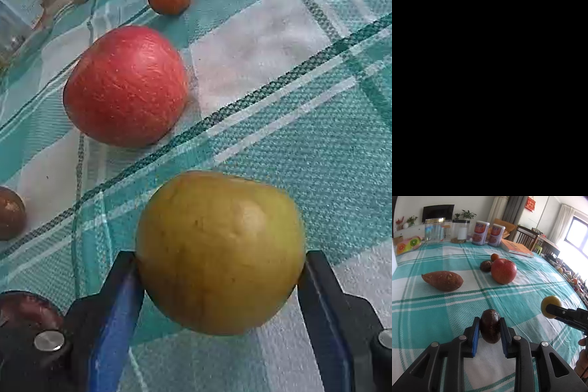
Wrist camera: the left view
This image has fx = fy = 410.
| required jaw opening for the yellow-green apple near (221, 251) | 2 inches |
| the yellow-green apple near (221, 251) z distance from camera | 4 inches |
